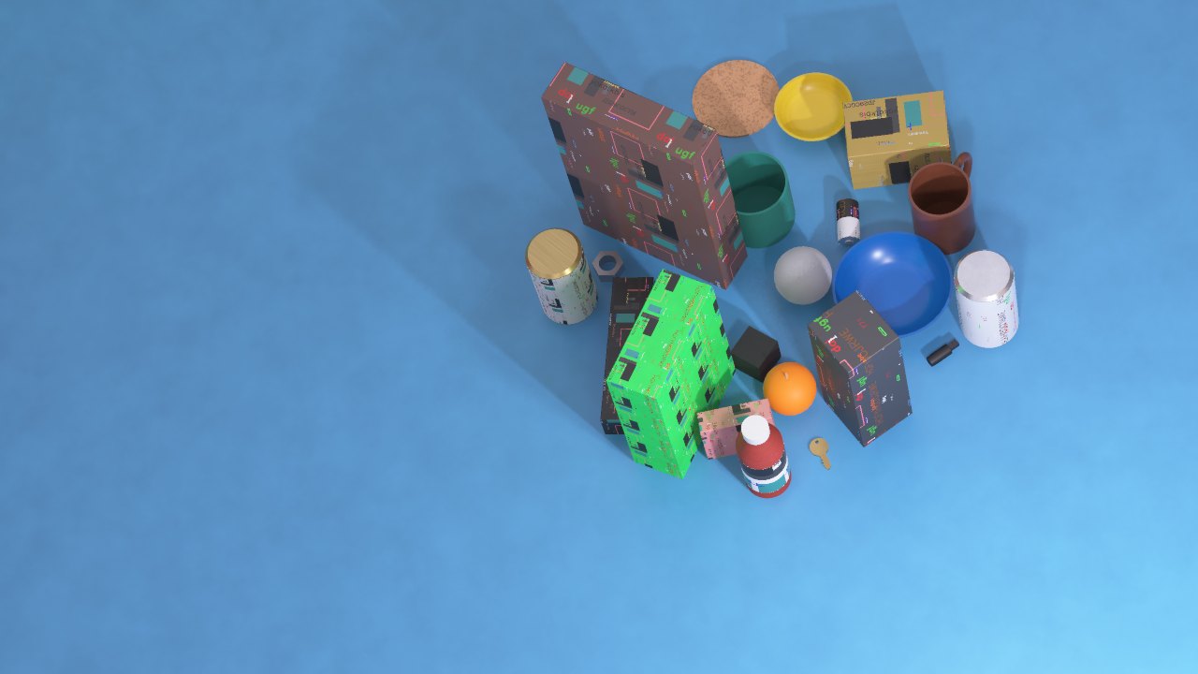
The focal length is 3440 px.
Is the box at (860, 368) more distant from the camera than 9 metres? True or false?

False.

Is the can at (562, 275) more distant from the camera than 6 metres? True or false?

False.

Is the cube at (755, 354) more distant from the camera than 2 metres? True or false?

True.

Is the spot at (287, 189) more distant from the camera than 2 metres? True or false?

True.

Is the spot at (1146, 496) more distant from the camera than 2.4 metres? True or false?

True.

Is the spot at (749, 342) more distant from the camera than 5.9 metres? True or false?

False.

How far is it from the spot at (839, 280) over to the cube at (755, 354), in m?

0.13 metres.

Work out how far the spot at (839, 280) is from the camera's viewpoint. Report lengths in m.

3.92 metres.

